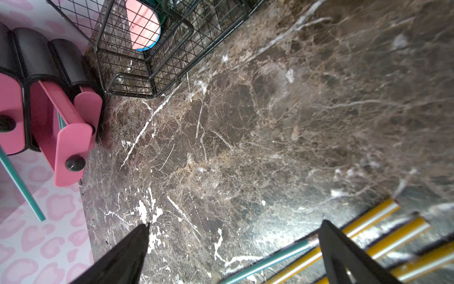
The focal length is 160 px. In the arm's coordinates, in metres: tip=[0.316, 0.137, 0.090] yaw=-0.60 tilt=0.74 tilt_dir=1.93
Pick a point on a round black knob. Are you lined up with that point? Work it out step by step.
Round black knob: at (74, 164)
Going straight down, the gripper lands at: (278, 193)
Gap right in the picture ≈ -0.377 m
Gap up in the picture ≈ -0.006 m (measured in the arm's xy plane; from this camera angle, the point appears above the landing spot)
Picture right, in the arm's axes = (cos(yaw), sin(yaw)) = (cos(-0.60), sin(-0.60)) = (0.825, -0.565)
Picture up, in the arm's axes = (-sin(yaw), cos(yaw)) = (0.565, 0.825)
Move = gap right × picture right + gap up × picture up = -0.377 × (0.825, -0.565) + (-0.006) × (0.565, 0.825) = (-0.314, 0.208) m
Goal = tip + move = (0.316, 0.137) + (-0.314, 0.208) = (0.002, 0.345) m
Length of the move = √((-0.314)² + 0.208²) = 0.377 m
Lined up (within 0.02 m)? 0.377 ≥ 0.02, so no
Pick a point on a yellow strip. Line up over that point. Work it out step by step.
Yellow strip: at (388, 207)
Going straight down, the gripper lands at: (278, 193)
Gap right in the picture ≈ 0.076 m
Gap up in the picture ≈ 0.009 m (measured in the arm's xy plane; from this camera angle, the point appears below the landing spot)
Picture right, in the arm's axes = (cos(yaw), sin(yaw)) = (cos(-0.60), sin(-0.60)) = (0.825, -0.565)
Picture up, in the arm's axes = (-sin(yaw), cos(yaw)) = (0.565, 0.825)
Move = gap right × picture right + gap up × picture up = 0.076 × (0.825, -0.565) + 0.009 × (0.565, 0.825) = (0.068, -0.036) m
Goal = tip + move = (0.316, 0.137) + (0.068, -0.036) = (0.384, 0.101) m
Length of the move = √(0.068² + (-0.036)²) = 0.077 m
Lined up before moving (within 0.02 m)? 0.077 ≥ 0.02, so no
